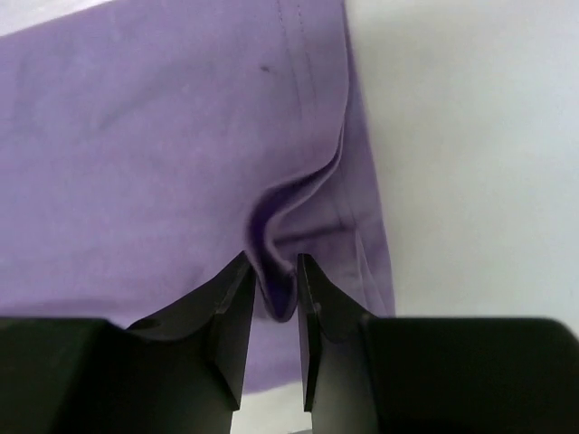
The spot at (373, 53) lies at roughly 0.132 m from the camera.
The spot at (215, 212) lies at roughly 0.164 m from the camera.
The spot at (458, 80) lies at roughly 0.138 m from the camera.
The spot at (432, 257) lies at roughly 0.185 m from the camera.
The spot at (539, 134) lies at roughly 0.151 m from the camera.
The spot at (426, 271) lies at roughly 0.190 m from the camera.
